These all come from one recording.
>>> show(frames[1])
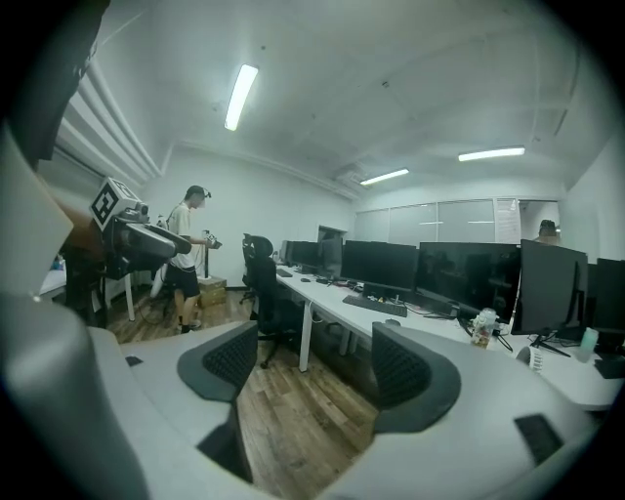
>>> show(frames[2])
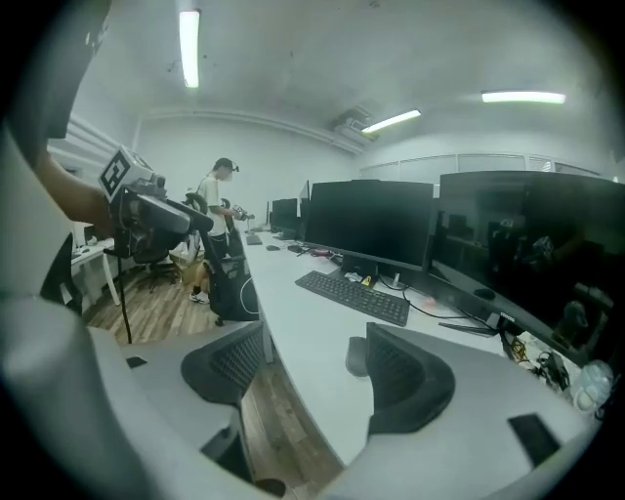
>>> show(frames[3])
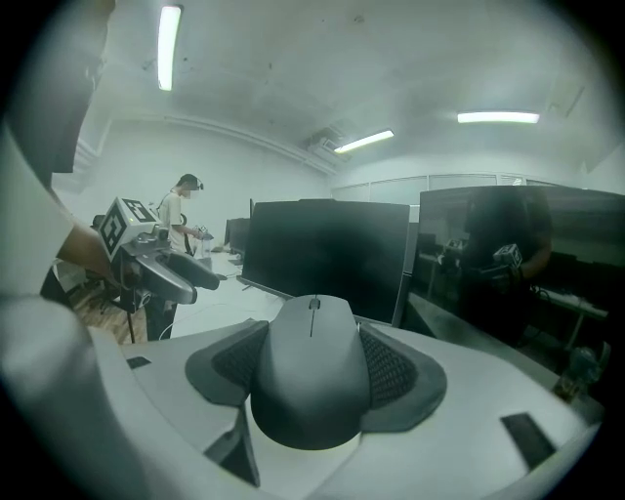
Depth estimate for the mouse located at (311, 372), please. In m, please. The distance between the lens and the mouse located at (311, 372) is 0.07 m.
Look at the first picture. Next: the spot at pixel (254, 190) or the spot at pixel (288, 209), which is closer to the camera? Comparing the spot at pixel (254, 190) and the spot at pixel (288, 209), the smaller distance from the camera belongs to the spot at pixel (254, 190).
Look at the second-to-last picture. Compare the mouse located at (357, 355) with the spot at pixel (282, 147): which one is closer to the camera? In the comparison between the mouse located at (357, 355) and the spot at pixel (282, 147), the closer to the camera is the mouse located at (357, 355).
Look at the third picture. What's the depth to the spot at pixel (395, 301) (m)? The photo places the spot at pixel (395, 301) at a depth of 0.33 m.
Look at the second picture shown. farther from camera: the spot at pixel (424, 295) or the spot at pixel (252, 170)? Out of the spot at pixel (424, 295) and the spot at pixel (252, 170), the one further from the camera is the spot at pixel (252, 170).
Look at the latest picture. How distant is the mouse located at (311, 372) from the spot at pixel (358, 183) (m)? Going straight from the spot at pixel (358, 183) to the mouse located at (311, 372) covers 3.71 m.
